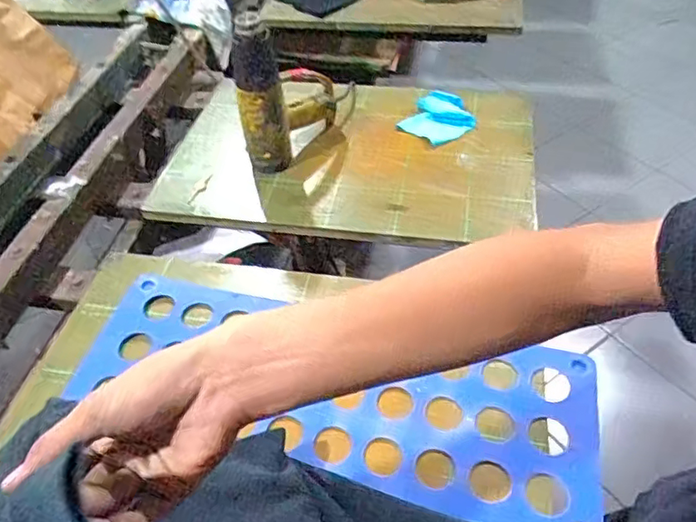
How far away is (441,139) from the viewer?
93.3 cm

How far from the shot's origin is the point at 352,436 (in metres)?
0.591

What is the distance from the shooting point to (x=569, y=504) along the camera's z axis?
537 millimetres

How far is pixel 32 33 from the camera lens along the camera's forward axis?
3.336 feet

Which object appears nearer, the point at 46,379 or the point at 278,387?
the point at 278,387

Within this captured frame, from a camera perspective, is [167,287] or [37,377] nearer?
[37,377]

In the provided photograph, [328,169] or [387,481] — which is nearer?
[387,481]

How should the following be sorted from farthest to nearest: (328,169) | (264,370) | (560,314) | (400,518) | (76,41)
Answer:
(76,41)
(328,169)
(400,518)
(560,314)
(264,370)

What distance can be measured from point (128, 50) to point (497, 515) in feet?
3.636

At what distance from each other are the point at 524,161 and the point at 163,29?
817 millimetres

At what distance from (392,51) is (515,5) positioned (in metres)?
0.795

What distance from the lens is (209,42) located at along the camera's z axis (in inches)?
47.59

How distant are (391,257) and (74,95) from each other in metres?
0.667

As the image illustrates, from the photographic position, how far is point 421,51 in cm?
218.0

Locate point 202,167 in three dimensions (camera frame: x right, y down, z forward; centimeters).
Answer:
(-23.8, -15.3, 92.4)

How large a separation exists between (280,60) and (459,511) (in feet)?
6.120

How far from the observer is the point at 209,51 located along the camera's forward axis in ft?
3.983

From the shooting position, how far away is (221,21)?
1.217m

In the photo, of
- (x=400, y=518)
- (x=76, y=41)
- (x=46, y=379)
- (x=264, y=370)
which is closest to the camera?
(x=264, y=370)

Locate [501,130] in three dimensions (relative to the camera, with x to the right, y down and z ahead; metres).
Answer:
(0.254, -0.215, 0.939)

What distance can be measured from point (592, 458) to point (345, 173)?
52.0cm

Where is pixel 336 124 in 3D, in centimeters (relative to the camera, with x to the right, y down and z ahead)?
(-2.0, -23.5, 97.3)

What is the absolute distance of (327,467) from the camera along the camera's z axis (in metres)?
0.567
